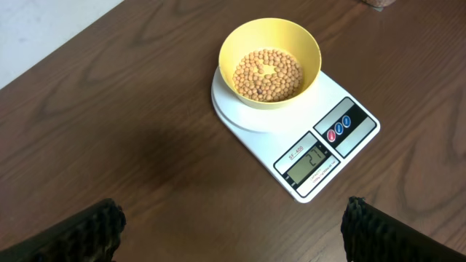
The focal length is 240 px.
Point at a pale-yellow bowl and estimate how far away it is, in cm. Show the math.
Position in the image: (266, 33)
Endpoints: (236, 28), (301, 93)
Apparent span = sqrt((301 - 236)**2 + (93 - 28)**2) = 92 px
True span ~ 11.5 cm
Depth = focal length * true span / apparent span = 240 * 11.5 / 92 = 30.0 cm
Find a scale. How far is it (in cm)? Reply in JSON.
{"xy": [304, 137], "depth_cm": 30.4}
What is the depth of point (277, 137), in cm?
30.6
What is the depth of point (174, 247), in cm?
29.2
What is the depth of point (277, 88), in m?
0.298
